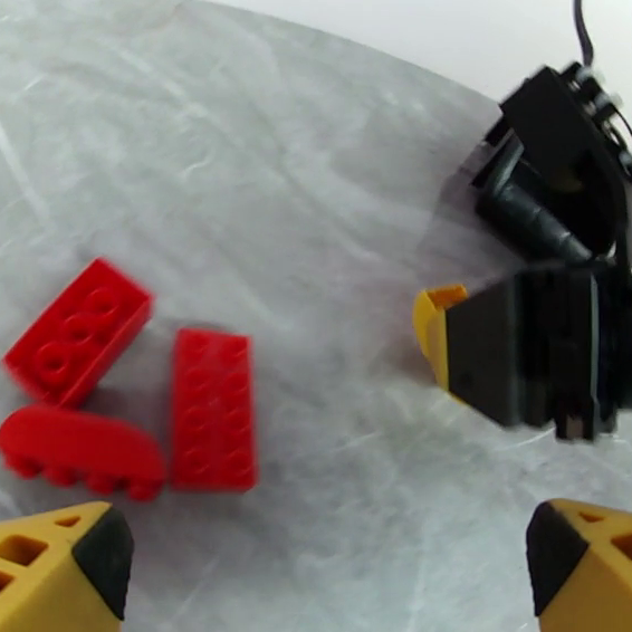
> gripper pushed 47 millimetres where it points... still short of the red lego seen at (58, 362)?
yes
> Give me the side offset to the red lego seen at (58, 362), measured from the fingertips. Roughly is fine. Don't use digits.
left: one hundred six millimetres
